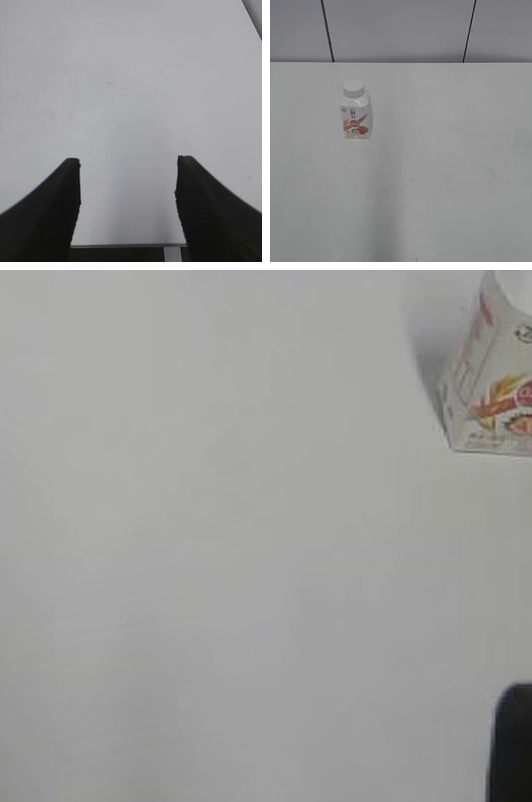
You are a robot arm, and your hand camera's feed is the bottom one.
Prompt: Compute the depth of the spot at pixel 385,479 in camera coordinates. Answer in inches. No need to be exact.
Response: I'd say 19 in.

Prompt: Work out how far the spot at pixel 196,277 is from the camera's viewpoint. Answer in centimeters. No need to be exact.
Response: 58 cm from the camera.

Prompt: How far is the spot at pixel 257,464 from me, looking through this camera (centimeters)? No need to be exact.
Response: That's 49 cm.

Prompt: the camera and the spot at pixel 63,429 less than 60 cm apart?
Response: yep

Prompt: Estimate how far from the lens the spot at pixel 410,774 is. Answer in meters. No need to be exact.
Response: Close to 0.39 m.

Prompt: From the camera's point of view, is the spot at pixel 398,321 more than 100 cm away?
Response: nope

